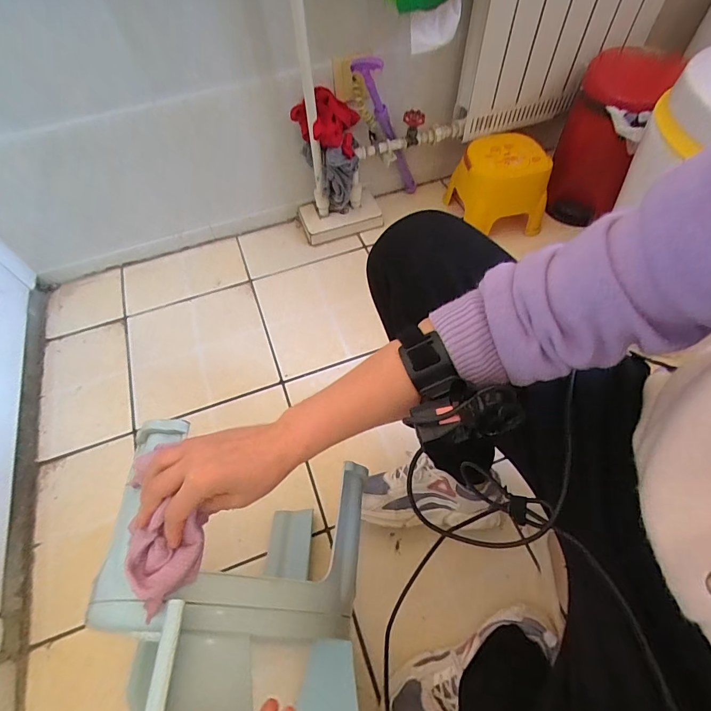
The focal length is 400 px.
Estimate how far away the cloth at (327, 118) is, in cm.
83.4
